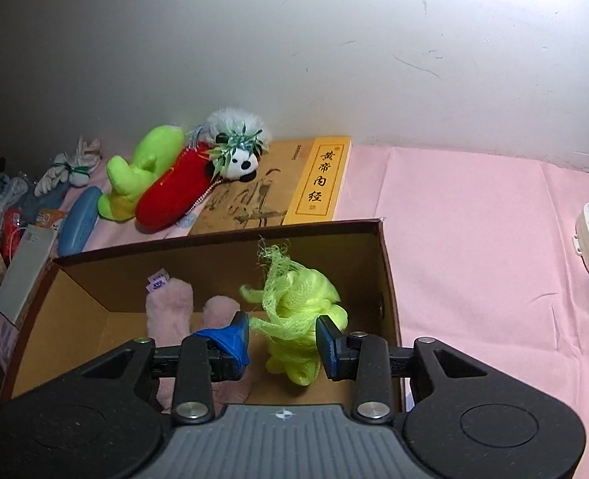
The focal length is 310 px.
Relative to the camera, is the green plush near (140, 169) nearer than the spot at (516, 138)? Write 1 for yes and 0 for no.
0
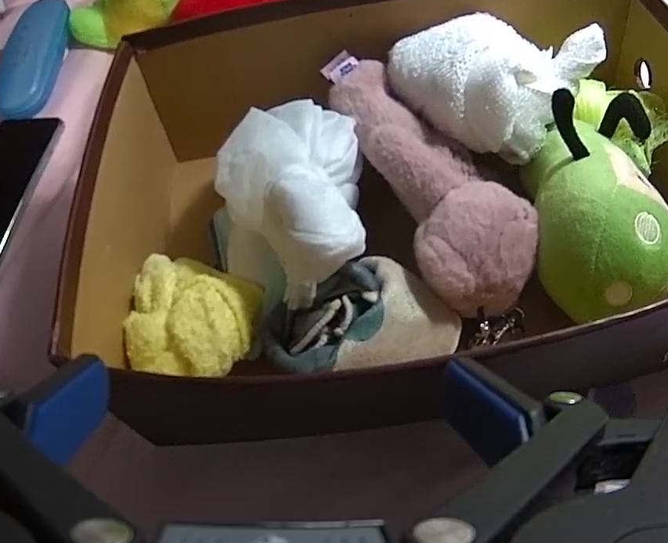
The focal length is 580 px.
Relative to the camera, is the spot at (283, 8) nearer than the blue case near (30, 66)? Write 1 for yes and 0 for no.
1
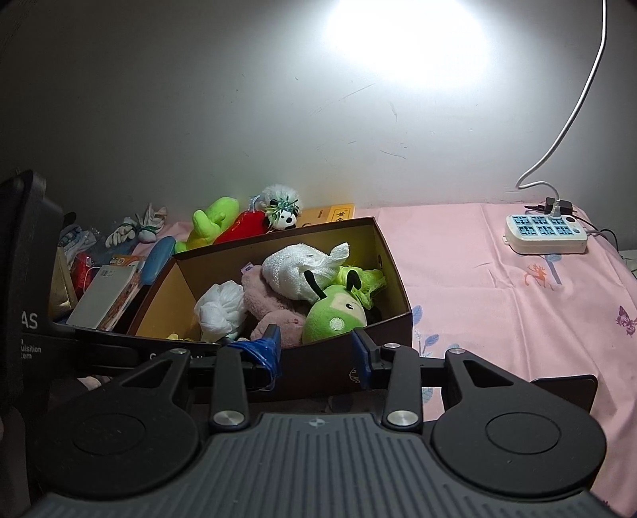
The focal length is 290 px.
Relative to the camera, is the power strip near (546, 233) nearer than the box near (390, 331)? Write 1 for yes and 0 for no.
0
